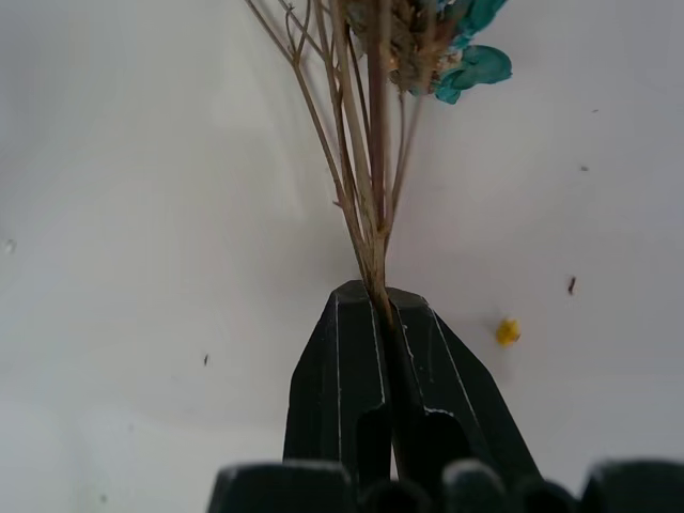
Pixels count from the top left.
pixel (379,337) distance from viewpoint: 73 millimetres
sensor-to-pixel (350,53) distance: 99 millimetres
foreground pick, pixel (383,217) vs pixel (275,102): pixel (383,217)
